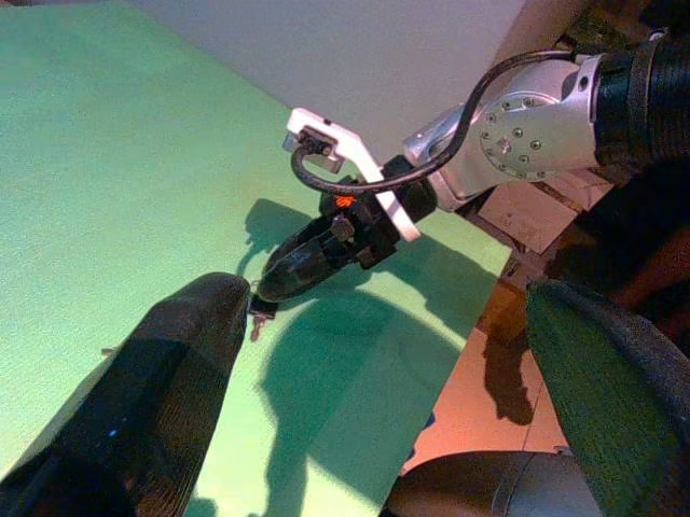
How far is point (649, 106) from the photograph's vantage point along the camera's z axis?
0.203m

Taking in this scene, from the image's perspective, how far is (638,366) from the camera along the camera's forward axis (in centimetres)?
6.9

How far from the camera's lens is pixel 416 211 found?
294 millimetres

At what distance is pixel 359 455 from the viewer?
10.82 inches

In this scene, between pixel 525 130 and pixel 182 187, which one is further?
pixel 182 187

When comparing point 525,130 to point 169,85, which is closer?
point 525,130

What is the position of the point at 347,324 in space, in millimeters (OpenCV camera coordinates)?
(-1, 50, 338)

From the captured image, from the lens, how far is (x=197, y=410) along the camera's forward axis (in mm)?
73

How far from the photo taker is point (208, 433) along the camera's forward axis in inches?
3.22

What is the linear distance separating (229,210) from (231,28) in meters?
0.270

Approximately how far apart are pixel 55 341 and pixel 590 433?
27.8 centimetres

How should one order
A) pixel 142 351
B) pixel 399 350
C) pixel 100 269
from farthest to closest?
pixel 399 350 → pixel 100 269 → pixel 142 351

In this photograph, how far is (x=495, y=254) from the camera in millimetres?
449

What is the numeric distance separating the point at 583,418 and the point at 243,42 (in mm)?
545

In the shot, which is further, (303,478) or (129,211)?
(129,211)

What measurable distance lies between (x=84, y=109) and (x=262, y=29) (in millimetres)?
211

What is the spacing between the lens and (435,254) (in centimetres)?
42.2

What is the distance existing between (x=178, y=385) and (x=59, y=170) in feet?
1.154

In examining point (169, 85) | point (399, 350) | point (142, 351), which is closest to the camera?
point (142, 351)

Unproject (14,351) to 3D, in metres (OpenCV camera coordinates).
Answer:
(-0.187, 0.051, 0.244)

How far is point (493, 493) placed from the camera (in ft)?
1.198

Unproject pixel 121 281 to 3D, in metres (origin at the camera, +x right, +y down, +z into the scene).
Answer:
(-0.153, 0.014, 0.294)

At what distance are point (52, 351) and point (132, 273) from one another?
0.230ft
